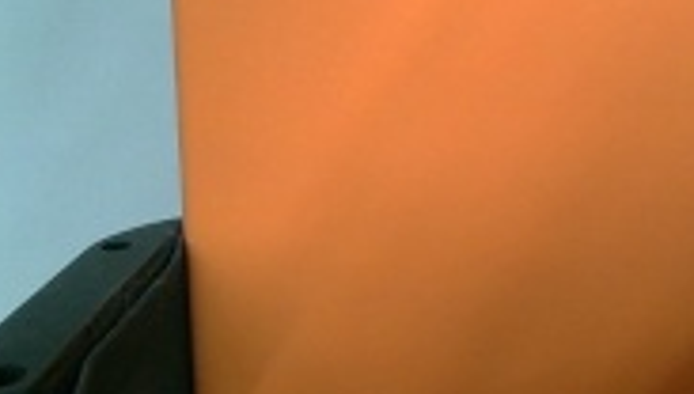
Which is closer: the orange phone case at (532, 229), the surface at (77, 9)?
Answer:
The orange phone case at (532, 229).
